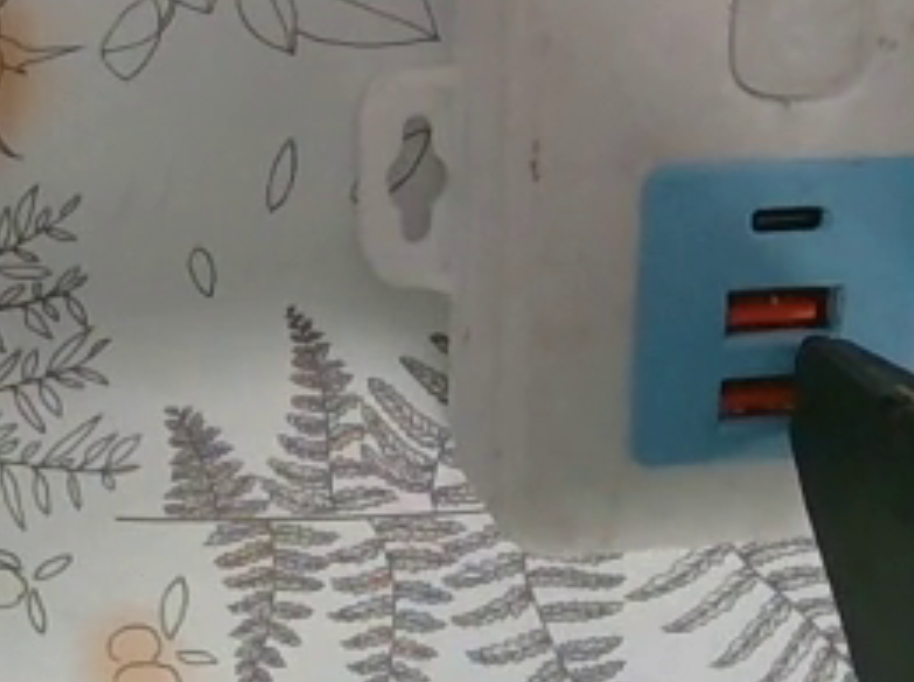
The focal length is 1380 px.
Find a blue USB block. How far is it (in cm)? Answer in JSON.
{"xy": [761, 253], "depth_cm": 14.7}
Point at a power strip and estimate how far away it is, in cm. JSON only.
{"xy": [667, 8], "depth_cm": 13.9}
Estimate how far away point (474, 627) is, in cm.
18.7
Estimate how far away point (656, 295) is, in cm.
14.6
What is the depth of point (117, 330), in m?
0.169
